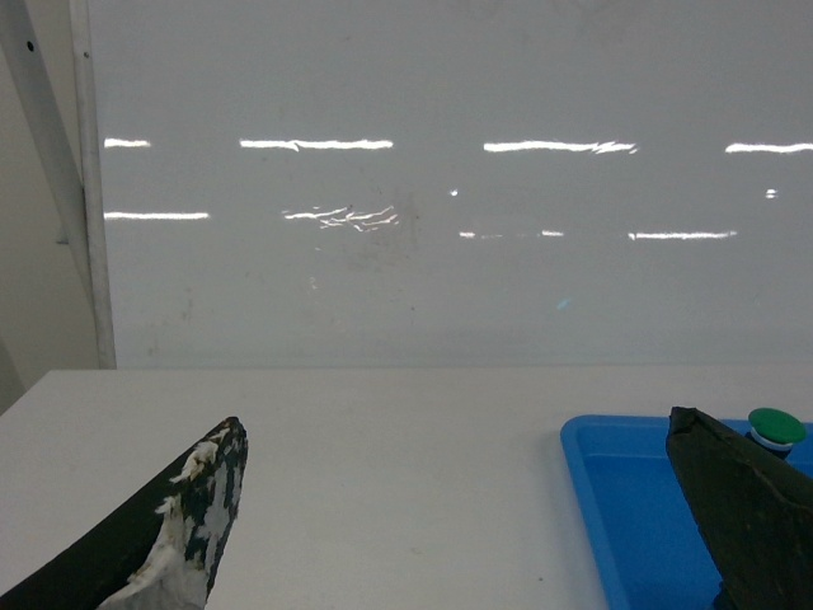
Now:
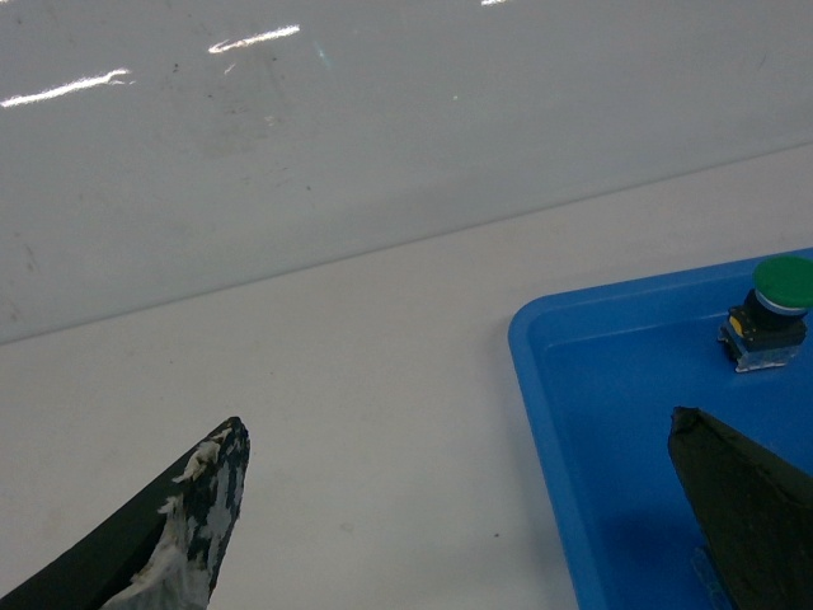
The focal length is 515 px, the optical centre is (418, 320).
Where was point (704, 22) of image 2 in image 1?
[715, 258]
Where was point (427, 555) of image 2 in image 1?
[482, 584]
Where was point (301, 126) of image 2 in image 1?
[421, 264]
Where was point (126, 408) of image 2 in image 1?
hidden
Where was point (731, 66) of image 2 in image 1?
[733, 292]
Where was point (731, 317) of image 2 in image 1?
hidden
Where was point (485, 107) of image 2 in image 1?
[554, 280]
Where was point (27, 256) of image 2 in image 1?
[186, 308]
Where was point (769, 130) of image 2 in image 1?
[762, 344]
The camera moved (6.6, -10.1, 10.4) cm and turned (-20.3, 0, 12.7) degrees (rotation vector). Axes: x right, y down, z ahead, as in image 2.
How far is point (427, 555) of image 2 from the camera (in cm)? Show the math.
Match in image 1: (482, 584)
Lens distortion: small
Without the rotation = (482, 584) rotated by (20.3, 0, -12.7) degrees = (508, 365)
Shift in y = 365 - 555 = -190 px
Pixels from centre = 365 - 320 = 45 px
Depth = (focal length * move down - pixels from centre * move ahead) / shift = (515 * (-10.1) - 45 * 10.4) / (-190) = (-5201.5 - 468) / (-190) = -5669.5 / (-190) = 29.8 cm
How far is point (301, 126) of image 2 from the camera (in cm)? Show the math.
Match in image 1: (421, 264)
Lens distortion: small
Without the rotation = (421, 264) rotated by (20.3, 0, -12.7) degrees = (386, 66)
Shift in x = 386 - 301 = 85 px
Pixels from centre = 386 - 418 = -32 px
Depth = (focal length * move right - pixels from centre * move ahead) / shift = (515 * 6.6 - (-32) * 10.4) / 85 = (3399 - (-332.8)) / 85 = 3731.8 / 85 = 43.9 cm
